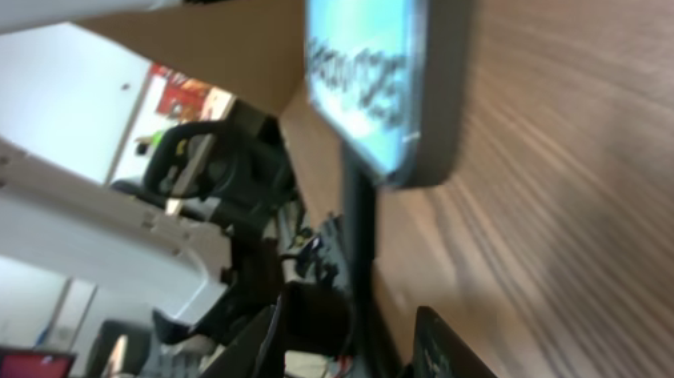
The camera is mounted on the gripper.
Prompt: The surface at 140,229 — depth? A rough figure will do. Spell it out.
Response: Thirty centimetres.

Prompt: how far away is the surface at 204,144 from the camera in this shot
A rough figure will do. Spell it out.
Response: One hundred eighty-two centimetres.

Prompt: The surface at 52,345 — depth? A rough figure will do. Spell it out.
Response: Two hundred sixty-six centimetres.

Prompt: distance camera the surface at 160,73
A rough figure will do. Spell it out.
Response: Two hundred two centimetres.

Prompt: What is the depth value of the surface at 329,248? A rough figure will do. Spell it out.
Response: Forty-seven centimetres.

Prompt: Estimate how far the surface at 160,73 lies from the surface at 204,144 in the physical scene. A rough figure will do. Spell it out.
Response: Forty-nine centimetres.

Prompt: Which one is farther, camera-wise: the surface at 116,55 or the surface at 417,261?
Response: The surface at 116,55.

